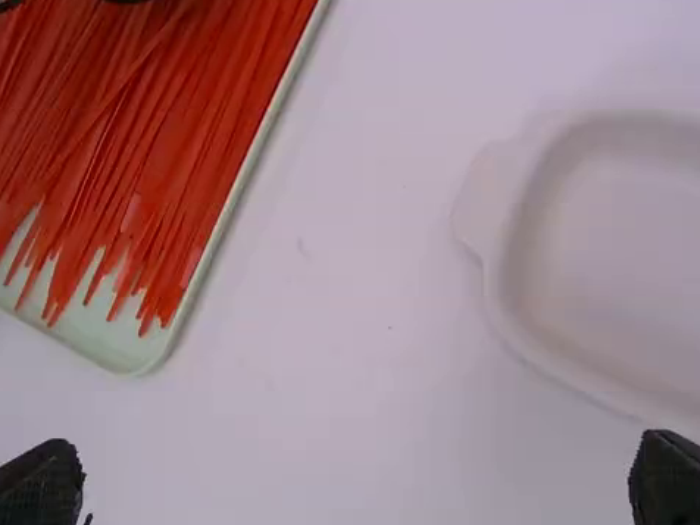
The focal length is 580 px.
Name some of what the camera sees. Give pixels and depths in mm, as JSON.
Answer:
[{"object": "white oval dish", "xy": [675, 280], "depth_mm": 294}, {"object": "tray", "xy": [103, 338], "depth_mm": 378}]

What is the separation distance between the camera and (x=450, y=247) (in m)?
0.330

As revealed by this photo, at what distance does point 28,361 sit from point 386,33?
0.324 m

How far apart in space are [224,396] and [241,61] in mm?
215

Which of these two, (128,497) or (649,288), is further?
(128,497)

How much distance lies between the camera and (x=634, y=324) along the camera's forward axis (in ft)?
0.970

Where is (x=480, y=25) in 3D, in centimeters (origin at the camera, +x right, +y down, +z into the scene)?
(7.9, -14.4, 34.8)

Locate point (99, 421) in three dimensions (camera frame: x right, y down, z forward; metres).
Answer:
(-0.161, 0.102, 0.372)

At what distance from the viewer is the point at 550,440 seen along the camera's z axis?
29.9 centimetres

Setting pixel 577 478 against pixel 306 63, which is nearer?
pixel 577 478

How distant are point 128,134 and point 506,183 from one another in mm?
259

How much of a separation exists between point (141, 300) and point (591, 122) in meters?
0.286

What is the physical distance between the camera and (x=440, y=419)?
1.036 ft

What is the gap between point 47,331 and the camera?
389 mm

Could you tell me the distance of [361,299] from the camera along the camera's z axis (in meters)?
0.339

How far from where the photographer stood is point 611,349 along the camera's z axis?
29.6 centimetres

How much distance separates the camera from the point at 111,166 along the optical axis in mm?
394
